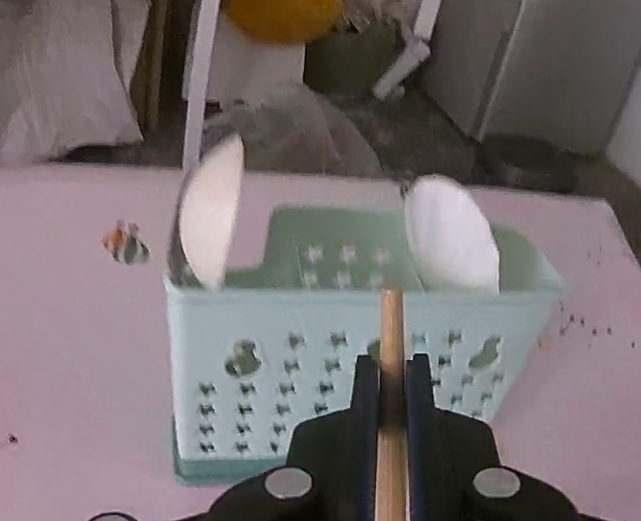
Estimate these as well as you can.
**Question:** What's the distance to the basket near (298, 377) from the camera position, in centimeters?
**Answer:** 25.9 centimeters

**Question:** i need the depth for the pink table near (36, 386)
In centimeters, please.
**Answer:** 32.6 centimeters

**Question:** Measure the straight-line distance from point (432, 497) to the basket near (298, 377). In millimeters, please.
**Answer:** 183 millimeters

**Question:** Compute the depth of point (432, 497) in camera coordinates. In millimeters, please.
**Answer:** 78 millimeters

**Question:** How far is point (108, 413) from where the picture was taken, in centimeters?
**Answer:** 32.4 centimeters

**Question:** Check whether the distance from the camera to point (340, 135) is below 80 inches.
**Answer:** yes

